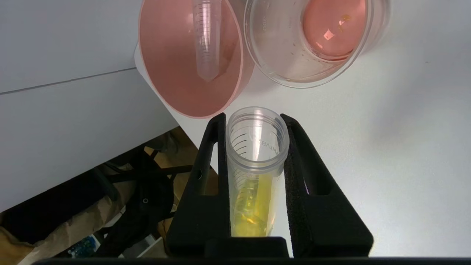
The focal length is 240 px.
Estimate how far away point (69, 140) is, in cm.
48.4
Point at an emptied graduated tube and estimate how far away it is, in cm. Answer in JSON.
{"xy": [206, 38], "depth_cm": 27.6}
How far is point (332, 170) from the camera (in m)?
0.288
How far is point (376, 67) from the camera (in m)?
0.222
